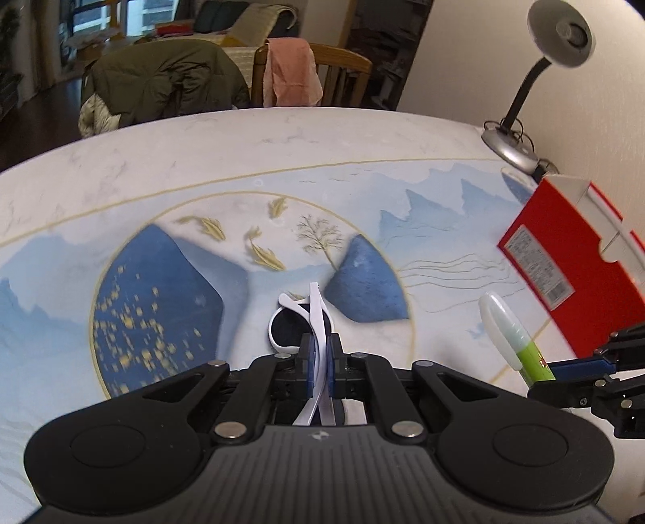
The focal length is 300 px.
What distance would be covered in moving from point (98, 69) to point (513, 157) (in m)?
1.19

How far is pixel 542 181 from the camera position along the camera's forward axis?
0.801 feet

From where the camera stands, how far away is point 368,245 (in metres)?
0.27

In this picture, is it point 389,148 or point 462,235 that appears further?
point 389,148

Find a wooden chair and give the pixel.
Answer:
(335, 73)

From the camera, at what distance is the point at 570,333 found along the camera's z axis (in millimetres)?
242

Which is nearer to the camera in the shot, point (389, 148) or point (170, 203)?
point (170, 203)

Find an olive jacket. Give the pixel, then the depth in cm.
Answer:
(161, 81), 76.6 cm

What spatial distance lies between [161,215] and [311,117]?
302 mm

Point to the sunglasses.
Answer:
(300, 323)

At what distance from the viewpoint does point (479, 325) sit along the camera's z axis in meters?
0.24

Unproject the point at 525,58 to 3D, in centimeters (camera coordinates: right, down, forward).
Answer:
(63.0, -64.5, 58.8)

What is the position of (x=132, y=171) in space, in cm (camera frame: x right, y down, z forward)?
(-21.0, -11.0, 27.8)

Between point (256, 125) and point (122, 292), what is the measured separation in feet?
0.99

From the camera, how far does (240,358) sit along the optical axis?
0.18 m

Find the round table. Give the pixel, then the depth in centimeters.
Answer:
(242,153), 33.1 centimeters

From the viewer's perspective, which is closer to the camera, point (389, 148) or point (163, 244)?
point (163, 244)

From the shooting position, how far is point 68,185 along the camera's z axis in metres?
0.25

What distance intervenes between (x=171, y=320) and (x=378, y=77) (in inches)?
138.50

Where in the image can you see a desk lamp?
(520, 133)

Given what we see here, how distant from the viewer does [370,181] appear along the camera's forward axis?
0.34m

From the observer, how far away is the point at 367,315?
0.22 metres
